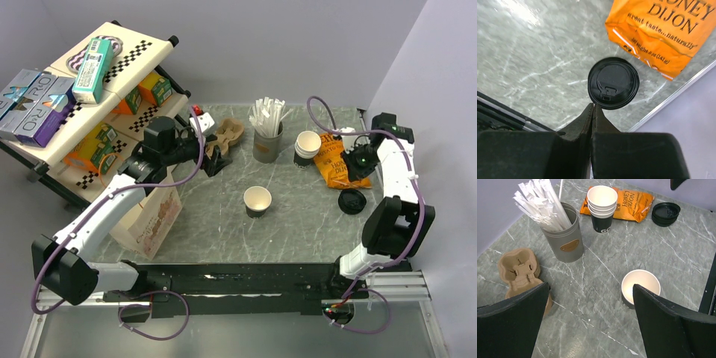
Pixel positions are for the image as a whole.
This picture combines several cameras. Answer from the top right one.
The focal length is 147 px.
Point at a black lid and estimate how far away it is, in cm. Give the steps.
Pixel: (613, 83)
Opposite edges: (587, 83), (639, 83)
Size in the image = 639 - 587 = 52 px
True size ≈ 9.5 cm
Depth = focal length · true size / size in the image = 147 · 9.5 / 52 = 26.9 cm
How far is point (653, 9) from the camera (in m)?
0.210
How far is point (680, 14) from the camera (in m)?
0.209
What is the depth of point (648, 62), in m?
0.255
